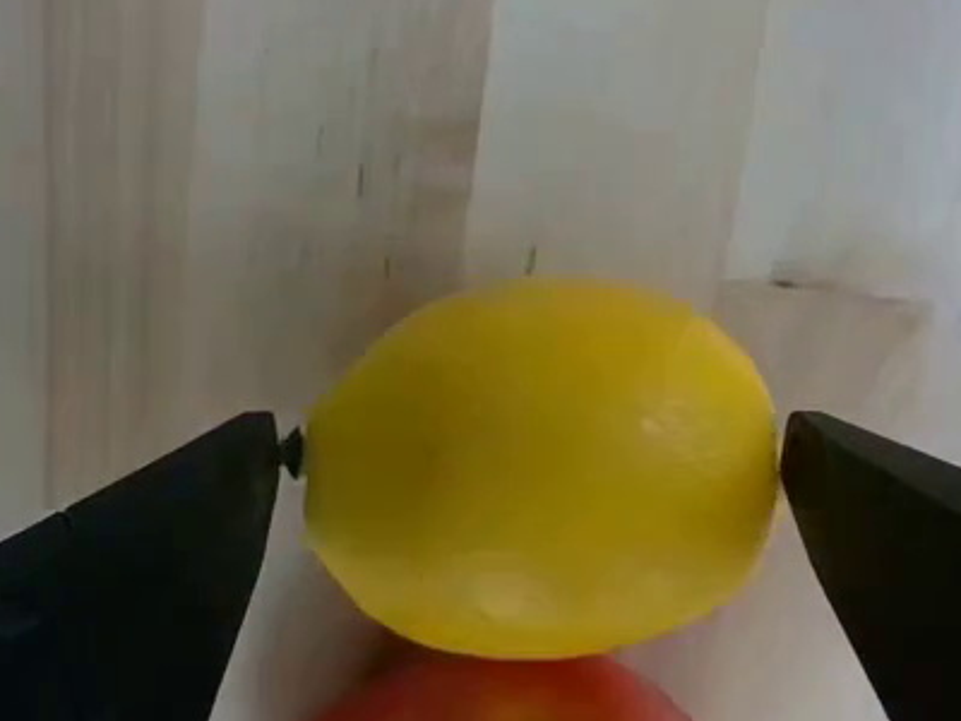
Question: What would the coordinates of the lemon be in the camera's reference frame (x right, y down, z forward), in meters?
Answer: (0.008, 0.017, 0.089)

